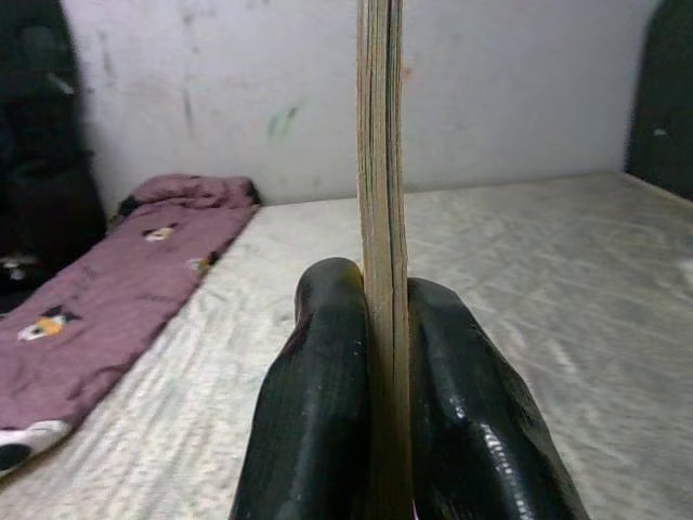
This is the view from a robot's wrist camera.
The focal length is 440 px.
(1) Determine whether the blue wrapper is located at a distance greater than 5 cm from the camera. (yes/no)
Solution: There isn't a blue wrapper in this view.
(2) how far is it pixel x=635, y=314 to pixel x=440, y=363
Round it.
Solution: 88 cm
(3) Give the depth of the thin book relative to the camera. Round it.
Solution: 8 cm
